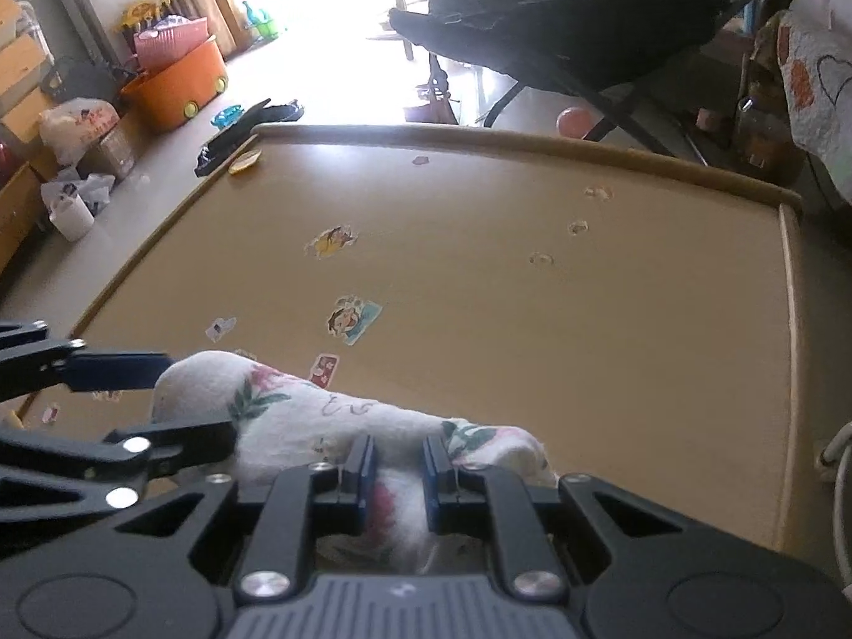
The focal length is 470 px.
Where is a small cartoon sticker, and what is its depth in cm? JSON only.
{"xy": [352, 315], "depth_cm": 25.2}
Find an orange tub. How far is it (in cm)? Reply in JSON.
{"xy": [168, 97], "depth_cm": 174.9}
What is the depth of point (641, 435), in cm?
17.4
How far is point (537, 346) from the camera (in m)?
0.213
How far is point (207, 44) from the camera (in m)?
1.780
